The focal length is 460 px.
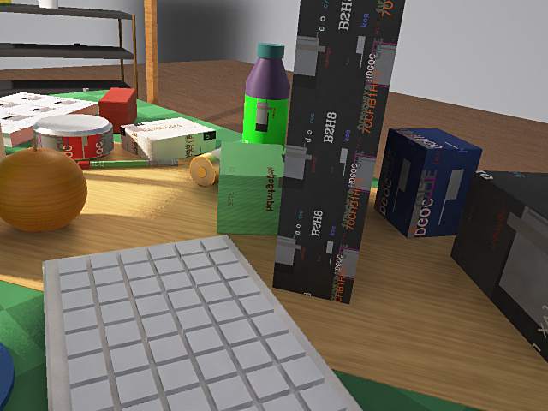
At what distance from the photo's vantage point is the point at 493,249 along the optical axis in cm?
32.1

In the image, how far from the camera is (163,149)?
1.717 ft

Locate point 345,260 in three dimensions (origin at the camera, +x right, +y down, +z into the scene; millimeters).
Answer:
(46, 36, 293)

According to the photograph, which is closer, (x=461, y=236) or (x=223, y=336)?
(x=223, y=336)

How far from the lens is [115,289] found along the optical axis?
271 mm

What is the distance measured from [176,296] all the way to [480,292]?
0.22 metres

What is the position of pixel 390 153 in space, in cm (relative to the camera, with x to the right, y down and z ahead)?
(10.8, -4.8, 42.3)

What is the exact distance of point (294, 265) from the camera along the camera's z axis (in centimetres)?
30.4

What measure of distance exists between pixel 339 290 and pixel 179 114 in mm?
529

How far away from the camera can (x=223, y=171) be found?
36.6 centimetres

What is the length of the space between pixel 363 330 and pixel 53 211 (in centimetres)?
23.5

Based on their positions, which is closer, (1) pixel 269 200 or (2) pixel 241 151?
(1) pixel 269 200

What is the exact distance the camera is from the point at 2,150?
46.3cm

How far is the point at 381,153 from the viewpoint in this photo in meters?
2.80

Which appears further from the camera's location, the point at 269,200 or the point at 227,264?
the point at 269,200

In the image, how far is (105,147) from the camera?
0.52 metres

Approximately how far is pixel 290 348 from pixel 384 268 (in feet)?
0.46
